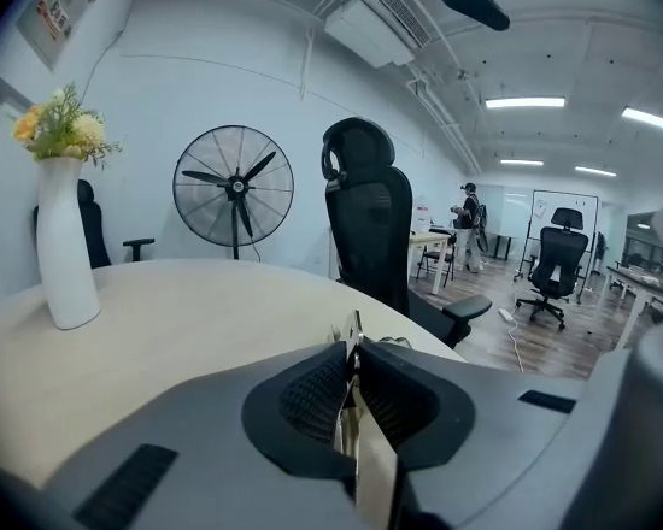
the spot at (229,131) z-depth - 0.9 meters
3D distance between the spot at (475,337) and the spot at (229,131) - 2.5 meters
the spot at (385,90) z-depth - 2.0 meters
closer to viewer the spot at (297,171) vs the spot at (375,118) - the spot at (297,171)
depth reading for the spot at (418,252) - 2.8 meters
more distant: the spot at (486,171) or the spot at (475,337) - the spot at (486,171)
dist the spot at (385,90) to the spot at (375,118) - 0.6 meters
